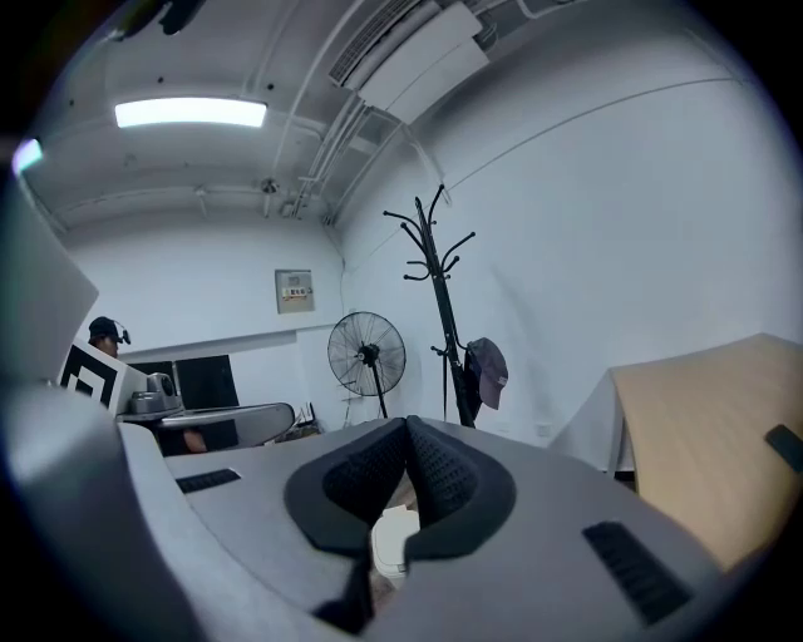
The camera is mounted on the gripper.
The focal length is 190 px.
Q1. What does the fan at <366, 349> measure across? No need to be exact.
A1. around 82 centimeters

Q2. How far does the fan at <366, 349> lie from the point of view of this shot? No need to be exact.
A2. around 187 centimeters

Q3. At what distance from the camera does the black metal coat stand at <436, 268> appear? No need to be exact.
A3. around 85 centimeters

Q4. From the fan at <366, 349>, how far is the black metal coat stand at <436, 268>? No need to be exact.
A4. around 125 centimeters

